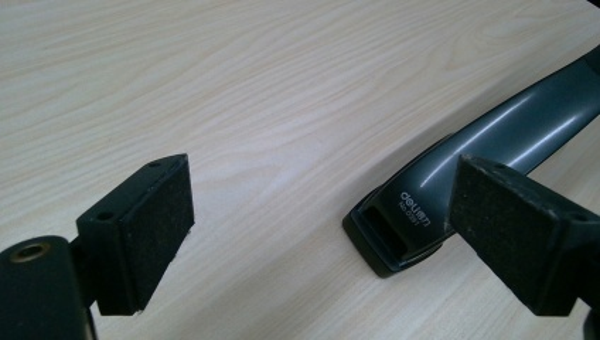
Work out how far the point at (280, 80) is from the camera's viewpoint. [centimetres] Roughly 25.8 centimetres
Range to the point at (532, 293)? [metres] Roughly 0.071 metres
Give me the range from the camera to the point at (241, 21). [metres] Roughly 0.288 metres
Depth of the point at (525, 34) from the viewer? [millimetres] Roughly 346 millimetres
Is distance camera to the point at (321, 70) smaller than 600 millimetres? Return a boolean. True
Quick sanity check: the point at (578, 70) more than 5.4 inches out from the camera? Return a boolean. True
